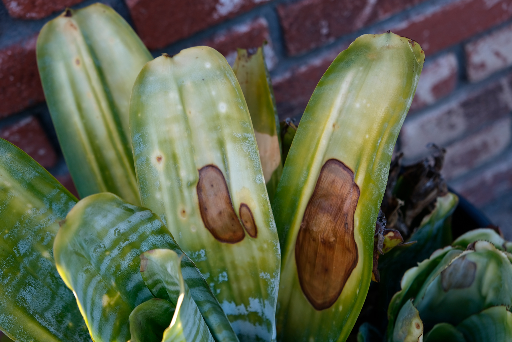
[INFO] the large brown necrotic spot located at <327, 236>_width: 33 millimeters
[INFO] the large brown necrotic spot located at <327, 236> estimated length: 88 millimeters
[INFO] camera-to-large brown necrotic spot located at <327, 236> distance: 301 millimeters
